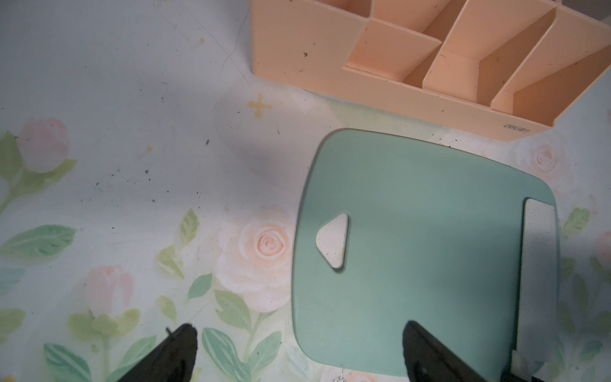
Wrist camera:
Q1. so is the blade near (x=537, y=265) left of the tool tip or what
A1. no

Q2. How far does the camera sit from the blade near (x=537, y=265)? Use centimetres.
A2. Somewhere near 27.6cm.

